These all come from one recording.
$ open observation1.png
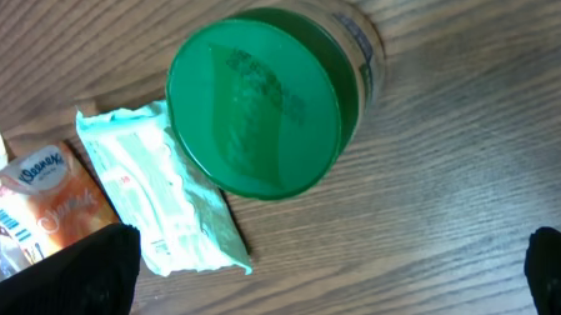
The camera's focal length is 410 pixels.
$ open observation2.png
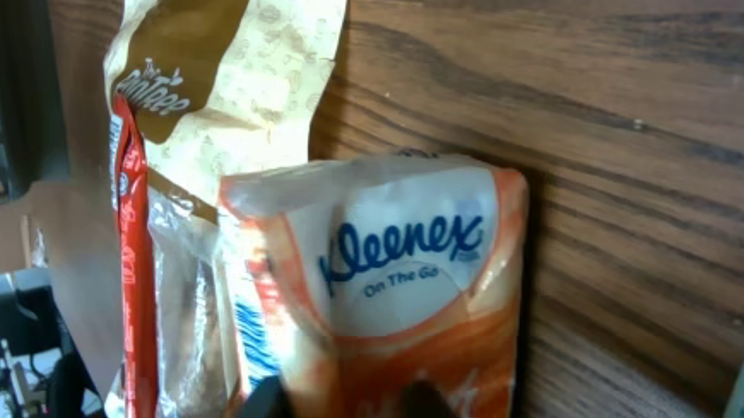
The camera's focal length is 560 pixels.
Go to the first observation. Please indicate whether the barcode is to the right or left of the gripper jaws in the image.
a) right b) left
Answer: b
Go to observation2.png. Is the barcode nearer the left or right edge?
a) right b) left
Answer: b
